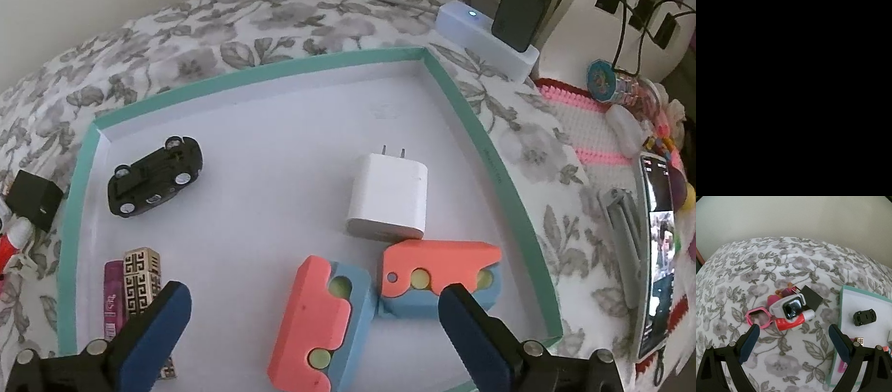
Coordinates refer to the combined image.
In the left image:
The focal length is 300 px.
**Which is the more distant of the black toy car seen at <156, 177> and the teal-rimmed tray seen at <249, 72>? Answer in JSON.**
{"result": "teal-rimmed tray"}

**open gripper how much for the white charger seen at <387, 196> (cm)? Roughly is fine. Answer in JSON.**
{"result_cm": 4}

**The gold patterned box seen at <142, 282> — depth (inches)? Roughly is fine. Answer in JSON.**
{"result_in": 6}

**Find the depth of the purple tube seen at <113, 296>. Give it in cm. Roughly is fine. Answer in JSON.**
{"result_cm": 15}

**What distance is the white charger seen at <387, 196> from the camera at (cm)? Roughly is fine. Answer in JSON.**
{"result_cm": 15}

